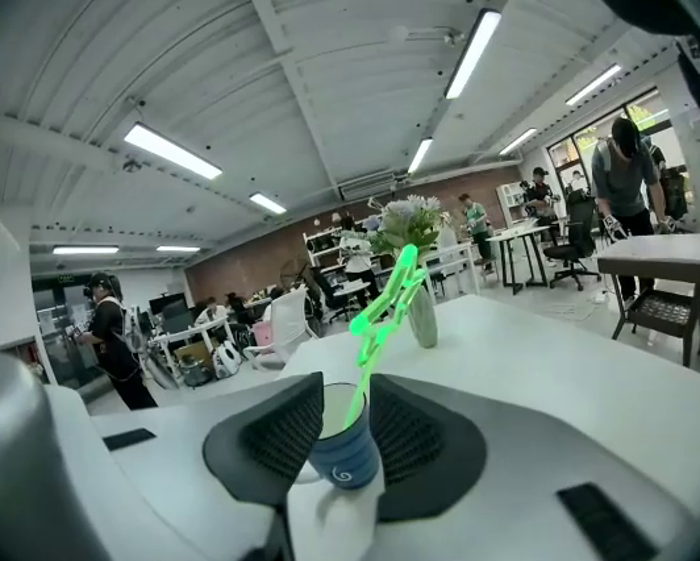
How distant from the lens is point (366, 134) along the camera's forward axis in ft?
10.18

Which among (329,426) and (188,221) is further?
(188,221)

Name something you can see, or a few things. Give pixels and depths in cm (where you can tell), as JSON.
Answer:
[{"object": "cup", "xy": [345, 448], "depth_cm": 14.1}, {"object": "bright green star stick", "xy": [384, 302]}]

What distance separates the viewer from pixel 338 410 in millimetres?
178

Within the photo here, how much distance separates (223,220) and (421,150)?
16.196 feet

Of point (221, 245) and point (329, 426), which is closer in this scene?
point (329, 426)

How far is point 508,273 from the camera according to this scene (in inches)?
122.27

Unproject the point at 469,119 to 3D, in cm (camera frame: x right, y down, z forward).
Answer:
(246.6, -326.4, 302.0)

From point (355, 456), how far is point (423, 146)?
4.29 metres

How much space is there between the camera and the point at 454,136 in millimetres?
3612

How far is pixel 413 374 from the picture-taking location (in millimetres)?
350

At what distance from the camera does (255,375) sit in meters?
2.45

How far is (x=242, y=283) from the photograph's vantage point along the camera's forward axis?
16.130 ft

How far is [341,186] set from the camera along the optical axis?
4647mm

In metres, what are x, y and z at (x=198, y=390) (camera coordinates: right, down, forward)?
(-2.172, 1.607, 2.218)

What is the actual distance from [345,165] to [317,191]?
100.0cm

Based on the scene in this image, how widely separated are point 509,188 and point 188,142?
7.23 m

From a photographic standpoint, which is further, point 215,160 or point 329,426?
point 215,160
